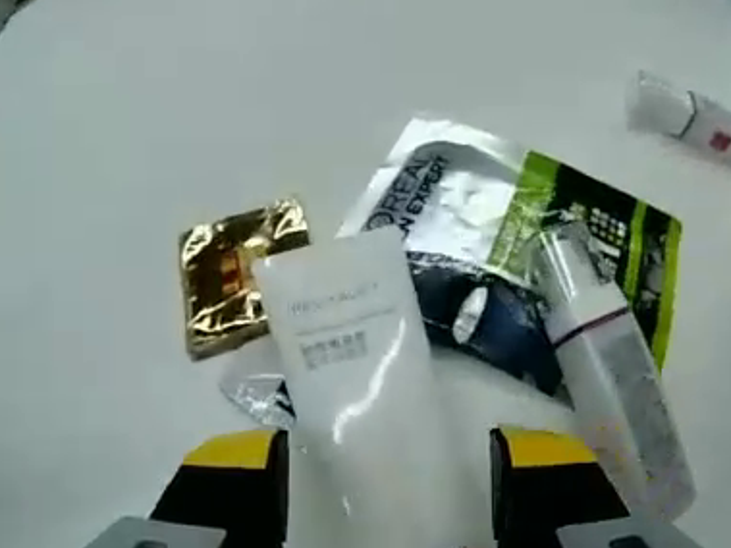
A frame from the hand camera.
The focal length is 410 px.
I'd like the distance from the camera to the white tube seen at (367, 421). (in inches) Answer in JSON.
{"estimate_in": 4.9}
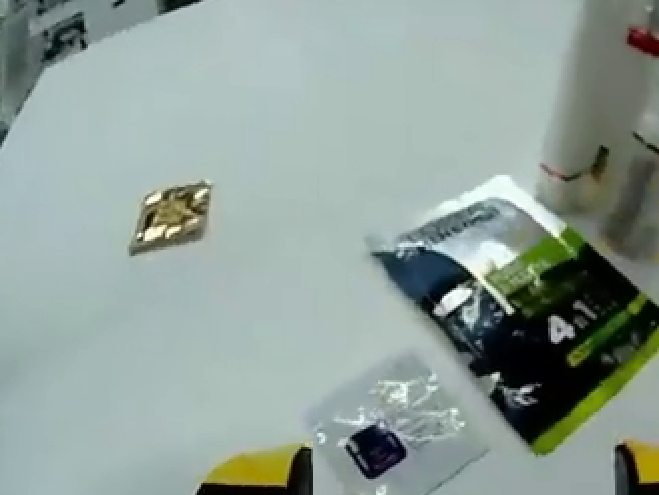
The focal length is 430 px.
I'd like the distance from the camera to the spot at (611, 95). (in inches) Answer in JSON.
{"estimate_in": 8.0}
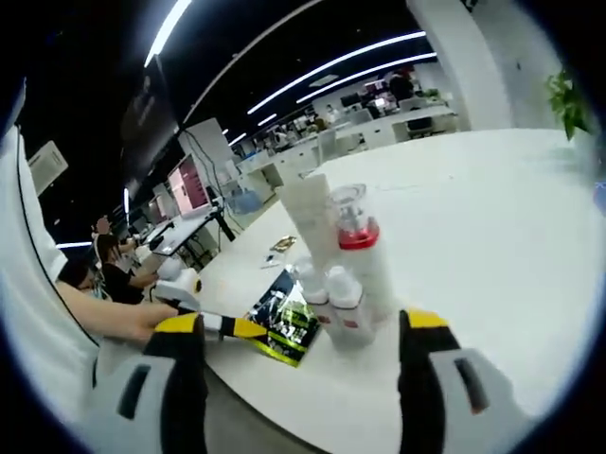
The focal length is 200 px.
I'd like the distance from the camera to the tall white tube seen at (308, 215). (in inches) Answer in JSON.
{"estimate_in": 8.1}
